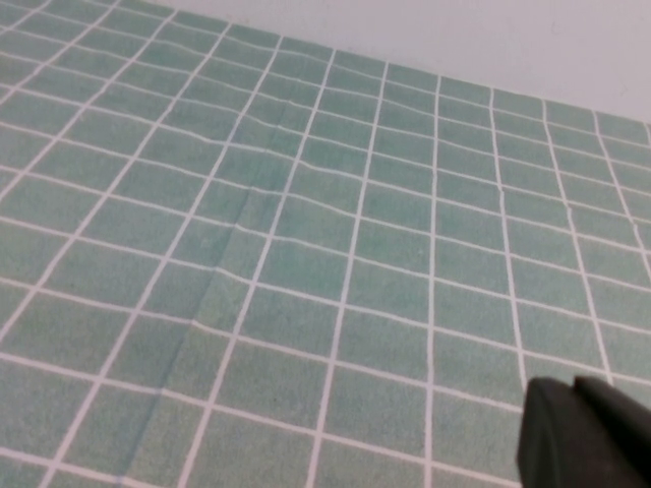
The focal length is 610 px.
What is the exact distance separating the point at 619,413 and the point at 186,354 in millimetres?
193

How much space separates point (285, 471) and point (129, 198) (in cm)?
16.8

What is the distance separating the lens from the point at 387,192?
14.72 inches

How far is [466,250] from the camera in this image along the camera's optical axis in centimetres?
34.9

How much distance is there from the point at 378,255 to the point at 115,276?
5.31 inches

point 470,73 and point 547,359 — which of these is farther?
point 470,73

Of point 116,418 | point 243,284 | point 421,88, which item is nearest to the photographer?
point 116,418

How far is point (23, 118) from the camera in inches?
13.96

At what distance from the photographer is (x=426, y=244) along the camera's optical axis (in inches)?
13.60

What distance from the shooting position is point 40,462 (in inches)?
8.55

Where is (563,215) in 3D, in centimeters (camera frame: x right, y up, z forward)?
(15.6, 2.3, 39.4)

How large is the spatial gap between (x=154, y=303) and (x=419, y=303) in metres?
0.129

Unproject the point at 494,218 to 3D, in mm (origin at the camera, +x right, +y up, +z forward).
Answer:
(109, 20, 377)

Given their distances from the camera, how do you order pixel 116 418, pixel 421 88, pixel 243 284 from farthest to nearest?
pixel 421 88, pixel 243 284, pixel 116 418

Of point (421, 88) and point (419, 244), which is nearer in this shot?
point (419, 244)

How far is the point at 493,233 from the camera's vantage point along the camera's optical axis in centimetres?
36.6

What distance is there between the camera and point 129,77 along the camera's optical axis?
0.409 m

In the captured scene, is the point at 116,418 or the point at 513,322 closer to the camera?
the point at 116,418

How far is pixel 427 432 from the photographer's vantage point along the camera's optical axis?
0.257 m

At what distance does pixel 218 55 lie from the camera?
0.455 m

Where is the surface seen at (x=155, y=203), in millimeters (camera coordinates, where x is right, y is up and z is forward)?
(-86, 25, 325)

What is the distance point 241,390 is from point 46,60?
0.908 feet

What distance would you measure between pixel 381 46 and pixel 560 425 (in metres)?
0.445
